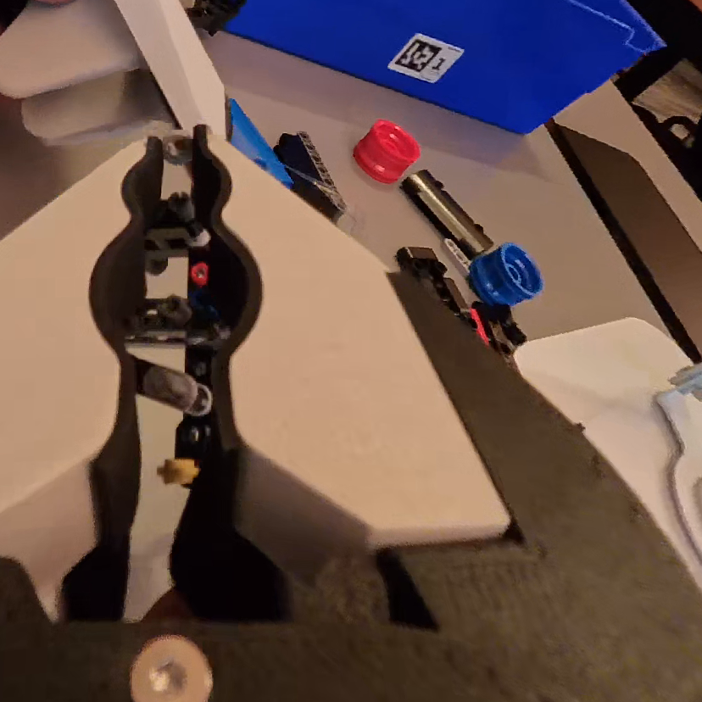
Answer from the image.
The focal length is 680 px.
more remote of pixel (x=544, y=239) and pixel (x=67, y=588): pixel (x=544, y=239)
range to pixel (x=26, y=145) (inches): 10
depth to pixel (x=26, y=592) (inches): 2
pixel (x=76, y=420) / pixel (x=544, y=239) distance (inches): 17
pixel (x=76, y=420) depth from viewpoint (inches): 3
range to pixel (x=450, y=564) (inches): 3
